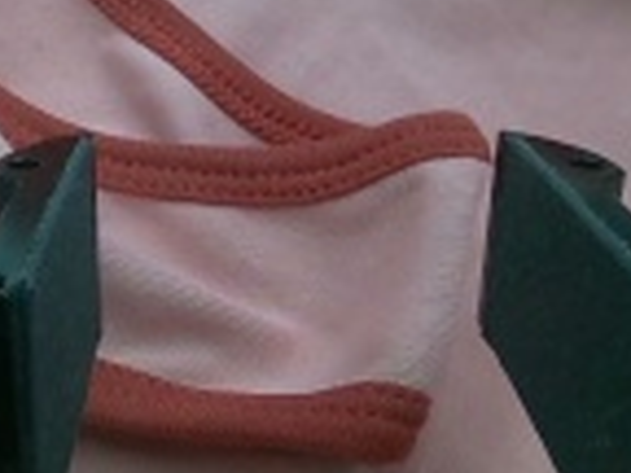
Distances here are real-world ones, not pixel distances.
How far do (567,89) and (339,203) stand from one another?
0.189 ft

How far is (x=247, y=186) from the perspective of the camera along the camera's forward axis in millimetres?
152

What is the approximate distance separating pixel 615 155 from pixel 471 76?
0.029 m

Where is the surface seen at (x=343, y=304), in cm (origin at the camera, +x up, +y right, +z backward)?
(-1.0, 0.4, -14.6)

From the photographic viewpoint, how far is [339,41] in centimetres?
17.4

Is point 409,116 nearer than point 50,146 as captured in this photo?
No

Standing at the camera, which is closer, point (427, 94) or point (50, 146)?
point (50, 146)

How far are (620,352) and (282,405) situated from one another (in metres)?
0.057

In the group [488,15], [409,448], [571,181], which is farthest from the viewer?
[488,15]

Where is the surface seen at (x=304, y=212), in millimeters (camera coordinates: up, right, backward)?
(4, -2, -153)

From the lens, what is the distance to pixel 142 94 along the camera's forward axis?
15.7 cm

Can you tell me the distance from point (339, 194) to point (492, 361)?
35 millimetres

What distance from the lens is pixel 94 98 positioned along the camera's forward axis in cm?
15.6

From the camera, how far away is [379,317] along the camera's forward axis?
0.145 metres

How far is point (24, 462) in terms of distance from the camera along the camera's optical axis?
0.255 feet

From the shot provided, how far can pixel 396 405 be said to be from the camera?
0.438ft

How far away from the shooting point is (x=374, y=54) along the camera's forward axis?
0.576 feet

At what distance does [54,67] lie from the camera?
6.18 inches

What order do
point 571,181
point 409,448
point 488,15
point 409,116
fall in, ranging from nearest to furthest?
point 571,181 < point 409,448 < point 409,116 < point 488,15

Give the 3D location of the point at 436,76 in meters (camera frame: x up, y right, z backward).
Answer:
(0.030, 0.022, -0.179)

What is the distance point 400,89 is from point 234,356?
62 millimetres

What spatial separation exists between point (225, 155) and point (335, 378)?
4.0 centimetres

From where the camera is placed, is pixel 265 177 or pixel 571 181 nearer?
pixel 571 181
